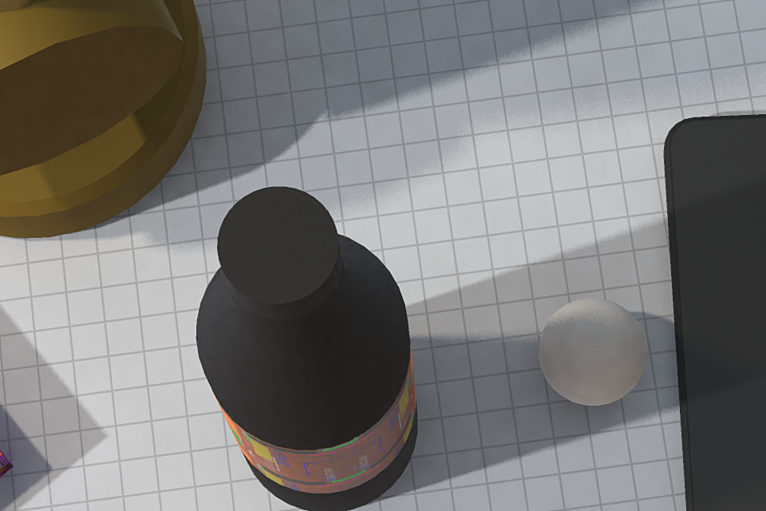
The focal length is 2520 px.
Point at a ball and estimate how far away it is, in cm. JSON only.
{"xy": [592, 351], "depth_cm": 81.0}
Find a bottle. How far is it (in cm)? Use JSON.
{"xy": [308, 354], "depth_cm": 66.8}
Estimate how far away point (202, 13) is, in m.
0.882
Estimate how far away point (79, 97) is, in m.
0.774
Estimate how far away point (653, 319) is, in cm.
84.8
